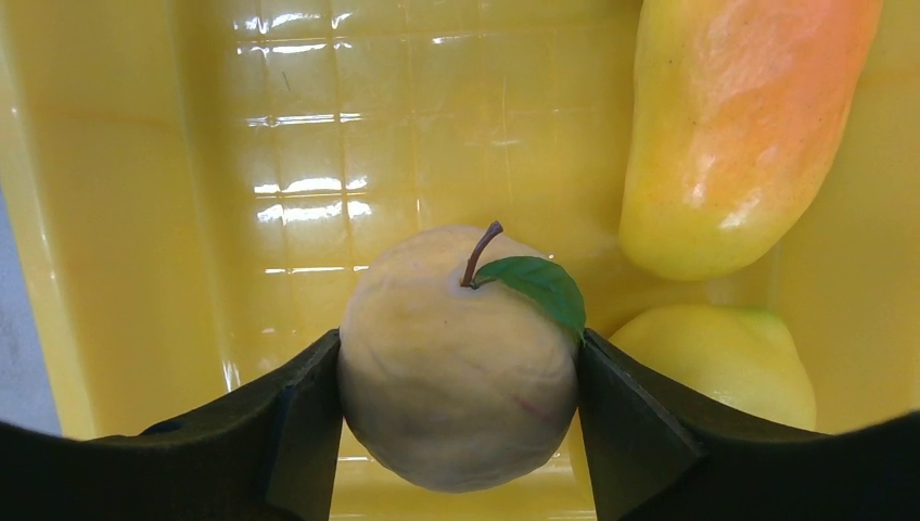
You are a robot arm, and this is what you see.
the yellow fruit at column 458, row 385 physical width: 0.06 m
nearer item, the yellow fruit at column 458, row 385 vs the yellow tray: The yellow fruit
